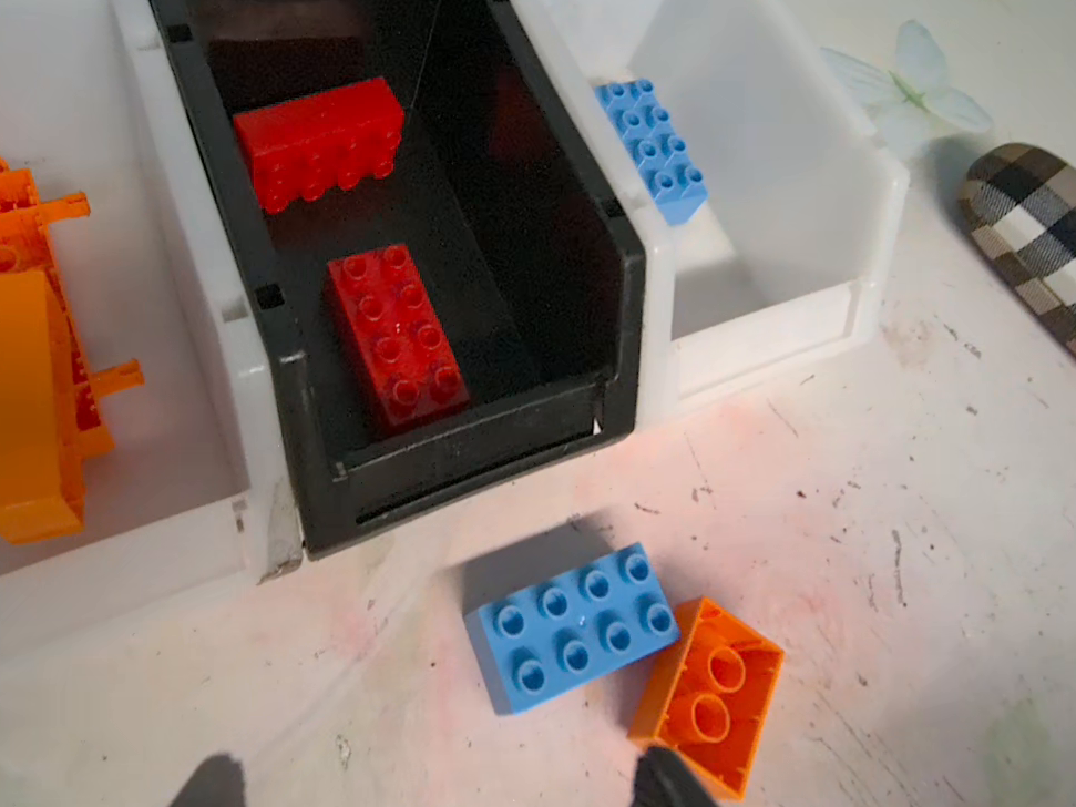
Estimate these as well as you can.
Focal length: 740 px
**To put the red lego seen at (377, 289) where the orange brick seen at (709, 687) is, should it go right or left in the photo?**
right

**Measured against the blue brick seen at (576, 627), does the red lego seen at (377, 289) sit left or right in the frame?**
left

**To put the red lego seen at (377, 289) at the blue brick seen at (576, 627), which way in the frame must it move? Answer with up or down.**
down

**In the image, to move the red lego seen at (377, 289) to the orange brick seen at (709, 687), is the direction down or up?**
down

